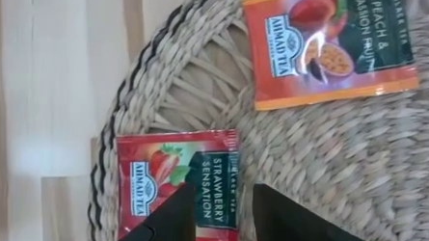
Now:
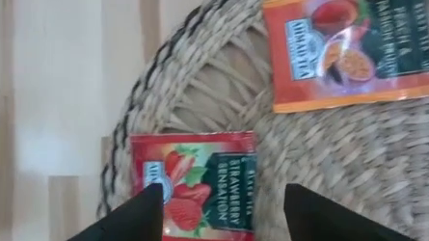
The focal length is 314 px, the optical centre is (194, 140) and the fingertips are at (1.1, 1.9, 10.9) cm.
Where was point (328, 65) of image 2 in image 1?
[307, 61]
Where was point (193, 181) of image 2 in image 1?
[177, 180]
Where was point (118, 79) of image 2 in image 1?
[104, 80]
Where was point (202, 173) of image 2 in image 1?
[186, 171]
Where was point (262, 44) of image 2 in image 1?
[244, 42]
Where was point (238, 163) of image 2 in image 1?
[220, 161]
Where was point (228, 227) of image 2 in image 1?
[213, 224]
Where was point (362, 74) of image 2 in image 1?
[342, 70]
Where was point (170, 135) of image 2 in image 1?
[154, 135]
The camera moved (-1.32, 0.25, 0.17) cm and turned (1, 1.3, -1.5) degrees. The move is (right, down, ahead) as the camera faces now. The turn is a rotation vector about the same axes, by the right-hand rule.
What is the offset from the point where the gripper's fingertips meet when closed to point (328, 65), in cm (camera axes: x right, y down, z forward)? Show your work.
In image 1: (307, 61)
Lens distortion: small
Without the rotation = (307, 61) rotated by (-1, -1.3, 1.5) degrees = (300, 70)
Parallax in x = 300 − 328 = -28 px
Pixels from centre = 300 − 194 = 106 px
Depth = (focal length × move right − pixels from centre × move ahead) / parallax = (314 × (-1.32) − 106 × 0.17) / (-28) = (-414.48 − 18.02) / (-28) = -432.5 / (-28) = 15.4 cm
Right of the camera = (x − centre x) × depth / focal length = (328 − 194) × 15.4 / 314 = 6.6 cm
Down from the camera = (y − centre y) × depth / focal length = (65 − 140) × 15.4 / 314 = -3.7 cm
From the fingertips = (right, down, depth) − fingertips = (6.6, -3.7, 15.4) − (1.1, 1.9, 10.9) = (5.5, -5.6, 4.5) cm
Between the fingers? no
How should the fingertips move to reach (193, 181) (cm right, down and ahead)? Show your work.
In image 1: (177, 180)
Lens distortion: small
Without the rotation = (177, 180) rotated by (-1, -1.3, 1.5) degrees = (169, 185)
Parallax in x = 169 − 193 = -24 px
Pixels from centre = 169 − 194 = -25 px
Depth = (focal length × move right − pixels from centre × move ahead) / parallax = (314 × (-1.32) − (-25) × 0.17) / (-24) = (-414.48 − (-4.25)) / (-24) = -410.23 / (-24) = 17.1 cm
Right of the camera = (x − centre x) × depth / focal length = (193 − 194) × 17.1 / 314 = -0.1 cm
Down from the camera = (y − centre y) × depth / focal length = (181 − 140) × 17.1 / 314 = 2.2 cm
From the fingertips = (right, down, depth) − fingertips = (-0.1, 2.2, 17.1) − (1.1, 1.9, 10.9) = (-1.2, 0.3, 6.2) cm
Between the fingers? no
